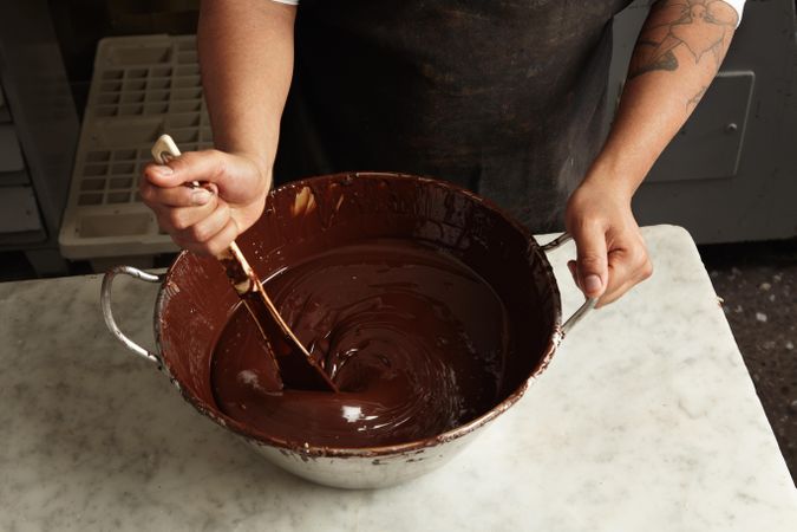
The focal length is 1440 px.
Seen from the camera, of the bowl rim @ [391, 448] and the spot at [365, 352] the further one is the spot at [365, 352].
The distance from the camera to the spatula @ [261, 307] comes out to 138 centimetres.
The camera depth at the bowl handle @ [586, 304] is 135 centimetres.
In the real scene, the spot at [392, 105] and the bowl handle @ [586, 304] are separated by 44 centimetres, point to point.
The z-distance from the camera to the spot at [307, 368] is 140 centimetres.
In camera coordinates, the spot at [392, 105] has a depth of 168 centimetres.
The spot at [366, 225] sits 155 centimetres from the camera.
